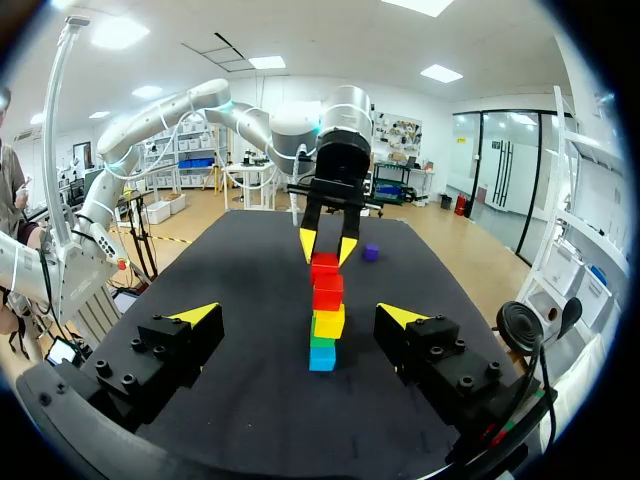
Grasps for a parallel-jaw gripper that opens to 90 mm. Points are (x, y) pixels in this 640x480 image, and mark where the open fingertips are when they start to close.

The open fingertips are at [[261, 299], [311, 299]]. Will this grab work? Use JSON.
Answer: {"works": false, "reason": "finger_hits_object"}

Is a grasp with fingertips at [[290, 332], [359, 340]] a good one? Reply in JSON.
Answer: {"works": false, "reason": "misses"}

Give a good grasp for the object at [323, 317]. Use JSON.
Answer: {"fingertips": [[302, 298], [350, 296]]}

